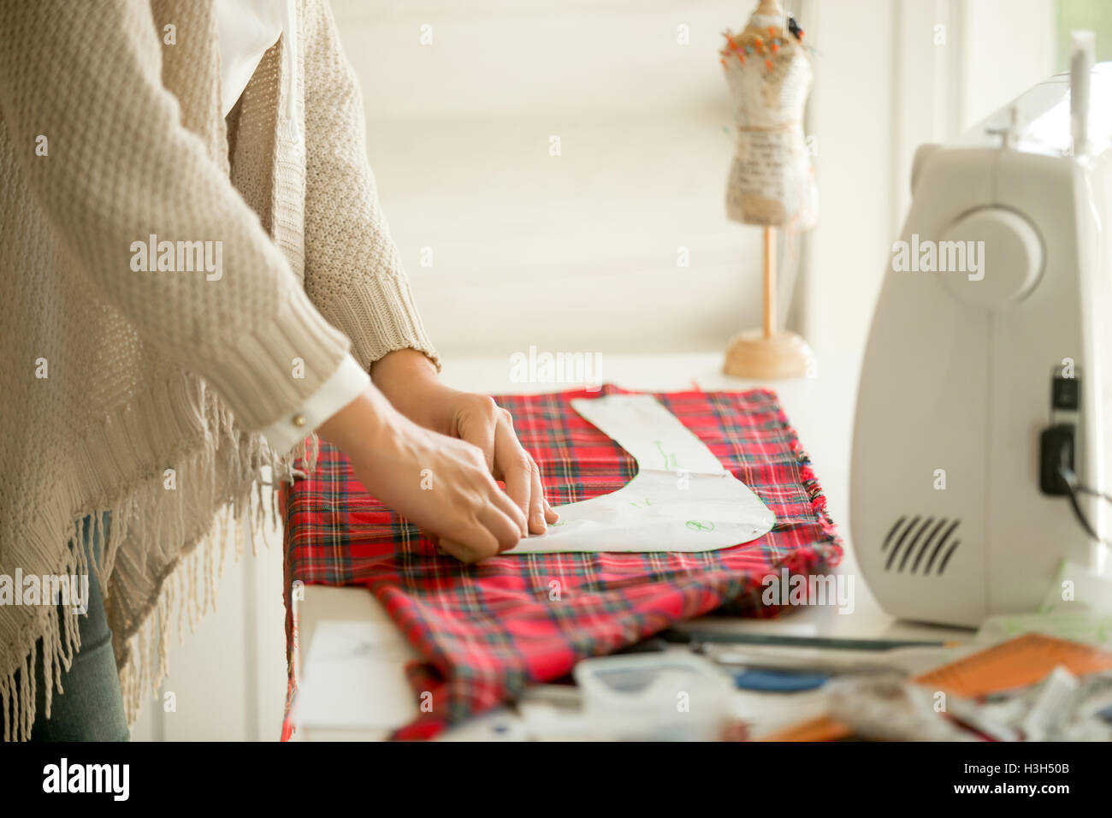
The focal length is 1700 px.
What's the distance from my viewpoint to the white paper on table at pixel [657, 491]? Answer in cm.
roughly 127 cm
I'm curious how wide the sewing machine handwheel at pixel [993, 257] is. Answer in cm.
roughly 7 cm
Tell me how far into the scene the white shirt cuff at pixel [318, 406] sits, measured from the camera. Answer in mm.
roughly 1052 mm
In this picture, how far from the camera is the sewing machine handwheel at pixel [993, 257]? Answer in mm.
roughly 1024 mm
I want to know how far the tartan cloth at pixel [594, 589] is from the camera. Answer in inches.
roughly 43 in
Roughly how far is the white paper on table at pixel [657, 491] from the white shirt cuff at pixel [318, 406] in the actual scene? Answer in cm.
roughly 32 cm
